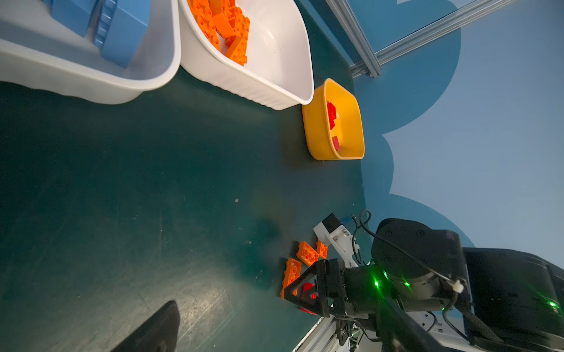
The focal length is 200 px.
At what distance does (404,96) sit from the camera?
0.701 m

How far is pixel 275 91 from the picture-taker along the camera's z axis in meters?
0.288

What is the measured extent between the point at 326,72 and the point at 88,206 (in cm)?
60.5

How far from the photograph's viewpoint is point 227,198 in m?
0.266

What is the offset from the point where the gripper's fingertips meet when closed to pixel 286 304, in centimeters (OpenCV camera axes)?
(1.4, 14.0, 24.5)

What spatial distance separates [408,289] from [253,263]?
19.3 cm

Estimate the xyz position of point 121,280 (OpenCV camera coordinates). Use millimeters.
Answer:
(-139, 77, 174)

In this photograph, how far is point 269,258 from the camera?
31.9cm

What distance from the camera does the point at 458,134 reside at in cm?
62.1

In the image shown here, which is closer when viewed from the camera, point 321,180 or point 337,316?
point 337,316

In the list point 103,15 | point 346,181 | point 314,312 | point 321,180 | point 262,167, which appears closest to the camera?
point 103,15

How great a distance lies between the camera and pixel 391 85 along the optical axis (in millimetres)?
722

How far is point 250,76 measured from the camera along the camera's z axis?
242 mm

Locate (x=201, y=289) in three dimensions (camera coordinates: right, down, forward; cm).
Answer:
(-9.0, 11.1, 22.9)

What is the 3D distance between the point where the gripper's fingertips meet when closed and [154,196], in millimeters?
169

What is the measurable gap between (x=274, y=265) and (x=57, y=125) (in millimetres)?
290

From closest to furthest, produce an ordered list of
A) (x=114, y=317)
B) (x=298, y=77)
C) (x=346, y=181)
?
(x=114, y=317), (x=298, y=77), (x=346, y=181)

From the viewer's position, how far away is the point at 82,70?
11.4 cm

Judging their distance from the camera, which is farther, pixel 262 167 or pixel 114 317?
pixel 262 167

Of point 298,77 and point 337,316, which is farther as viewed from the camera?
point 298,77

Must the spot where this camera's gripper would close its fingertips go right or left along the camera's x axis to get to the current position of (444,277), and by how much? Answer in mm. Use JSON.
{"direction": "right", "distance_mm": 141}

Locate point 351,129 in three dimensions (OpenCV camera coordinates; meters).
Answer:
(0.216, -0.159, 0.585)

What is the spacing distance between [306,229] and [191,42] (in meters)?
0.335

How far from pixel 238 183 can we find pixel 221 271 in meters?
0.110

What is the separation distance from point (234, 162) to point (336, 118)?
1.335 ft

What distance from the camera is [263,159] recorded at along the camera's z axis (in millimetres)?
327

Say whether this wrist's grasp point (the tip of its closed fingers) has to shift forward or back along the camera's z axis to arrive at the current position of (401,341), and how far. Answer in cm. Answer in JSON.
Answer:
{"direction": "back", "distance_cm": 2.1}
